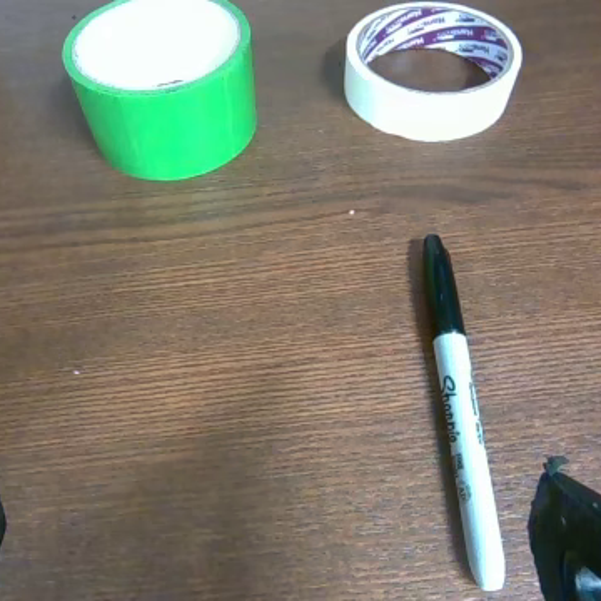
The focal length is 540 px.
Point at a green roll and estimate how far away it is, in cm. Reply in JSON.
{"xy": [159, 55], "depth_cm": 29.3}
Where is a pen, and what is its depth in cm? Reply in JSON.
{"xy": [451, 344], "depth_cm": 20.5}
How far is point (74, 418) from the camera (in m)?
0.208
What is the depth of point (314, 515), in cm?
18.4
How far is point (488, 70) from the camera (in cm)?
30.7
